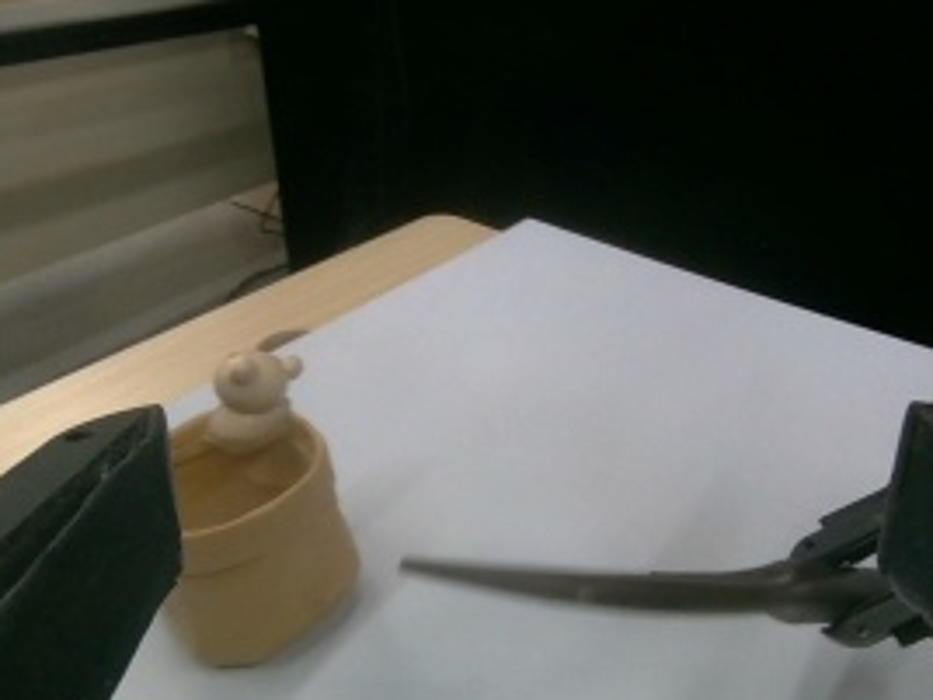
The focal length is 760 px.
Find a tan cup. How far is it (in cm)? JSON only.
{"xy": [266, 579], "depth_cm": 27.0}
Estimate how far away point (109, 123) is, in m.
1.444
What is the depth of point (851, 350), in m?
0.485
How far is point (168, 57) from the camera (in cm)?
148.3
